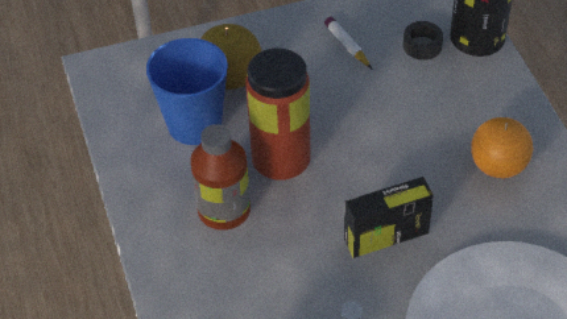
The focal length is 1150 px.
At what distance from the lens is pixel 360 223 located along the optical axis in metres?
1.173

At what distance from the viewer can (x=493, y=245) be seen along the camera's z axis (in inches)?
47.44

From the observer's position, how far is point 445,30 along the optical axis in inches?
56.24

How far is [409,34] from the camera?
1.399 m

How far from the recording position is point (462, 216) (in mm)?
1249

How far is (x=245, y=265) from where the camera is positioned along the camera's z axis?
121.9 cm

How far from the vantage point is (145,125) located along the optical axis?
1343 millimetres

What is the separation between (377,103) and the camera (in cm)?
135.6

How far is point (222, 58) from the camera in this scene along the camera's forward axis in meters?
1.277
